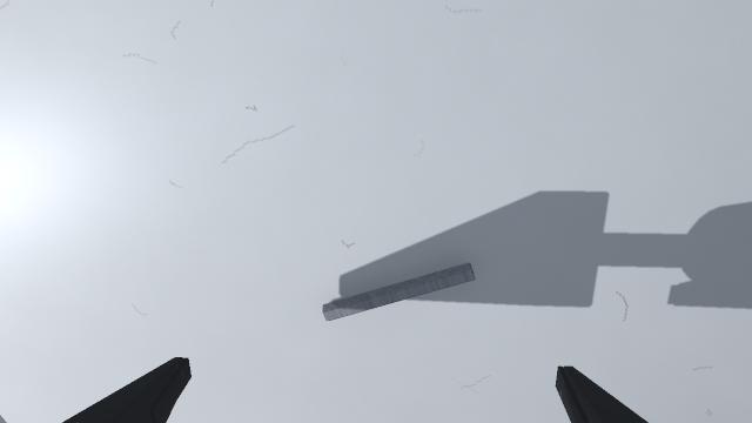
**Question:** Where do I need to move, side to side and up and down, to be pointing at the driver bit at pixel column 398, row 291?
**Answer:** 0.8 centimeters to the right and 0.9 centimeters up

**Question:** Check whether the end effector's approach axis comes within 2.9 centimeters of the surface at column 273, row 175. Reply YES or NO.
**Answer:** NO

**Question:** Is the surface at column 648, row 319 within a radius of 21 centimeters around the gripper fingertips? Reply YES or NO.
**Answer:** YES

